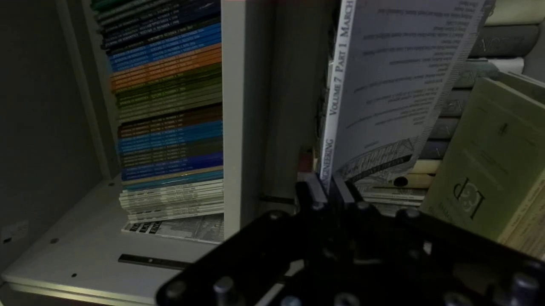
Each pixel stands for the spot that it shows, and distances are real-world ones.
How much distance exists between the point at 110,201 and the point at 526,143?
2.456ft

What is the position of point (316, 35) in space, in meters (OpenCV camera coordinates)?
(0.092, -0.224, 0.553)

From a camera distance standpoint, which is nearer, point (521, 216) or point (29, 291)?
point (521, 216)

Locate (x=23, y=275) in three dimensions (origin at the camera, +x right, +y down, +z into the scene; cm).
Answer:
(-42.6, 21.4, 50.8)

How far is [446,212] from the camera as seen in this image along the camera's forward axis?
1.441 ft

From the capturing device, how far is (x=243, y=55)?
0.296 m

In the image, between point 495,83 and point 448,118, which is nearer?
point 495,83

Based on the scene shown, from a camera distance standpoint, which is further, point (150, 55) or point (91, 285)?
point (91, 285)

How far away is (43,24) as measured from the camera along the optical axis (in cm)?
53.2

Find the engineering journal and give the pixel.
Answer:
(391,85)

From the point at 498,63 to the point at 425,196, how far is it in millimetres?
231

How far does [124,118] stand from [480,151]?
1.779 feet

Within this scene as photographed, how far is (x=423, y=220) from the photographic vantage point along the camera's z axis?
11.5 centimetres

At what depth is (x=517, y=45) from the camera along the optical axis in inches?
14.96

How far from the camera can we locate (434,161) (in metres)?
0.480

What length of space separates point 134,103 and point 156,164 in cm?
11.2

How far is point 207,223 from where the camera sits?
625 mm

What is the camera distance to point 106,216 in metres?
0.633
